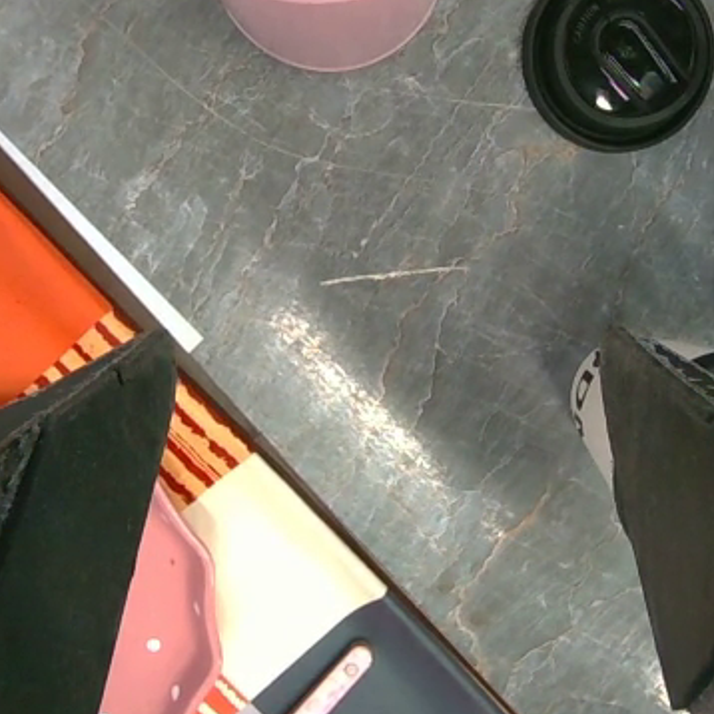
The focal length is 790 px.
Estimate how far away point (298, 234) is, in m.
0.365
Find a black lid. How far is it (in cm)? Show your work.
Location: (619, 40)
Opposite edges: (523, 53), (713, 53)
Size in pixels = 713 - 523 = 190 px
Actual size ≈ 8.5 cm
Distance from the camera = focal length · actual size / size in pixels = 790 · 8.5 / 190 = 35.3 cm
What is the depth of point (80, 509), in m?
0.103
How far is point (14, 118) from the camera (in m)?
0.354
